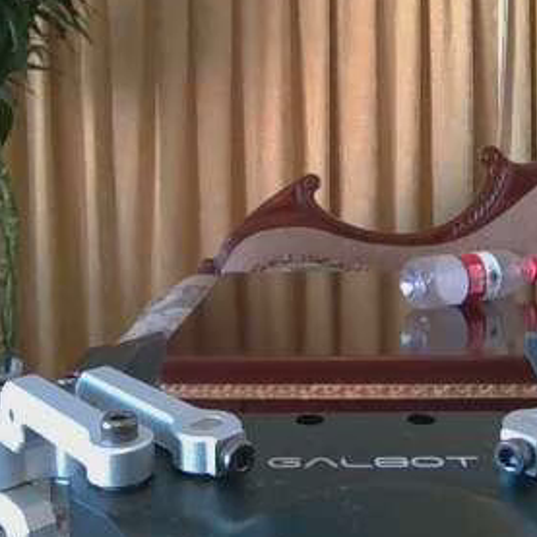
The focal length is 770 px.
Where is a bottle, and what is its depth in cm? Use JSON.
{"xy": [433, 282], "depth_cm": 91.5}
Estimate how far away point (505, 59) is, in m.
2.826
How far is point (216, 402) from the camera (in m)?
0.739
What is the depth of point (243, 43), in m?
2.864
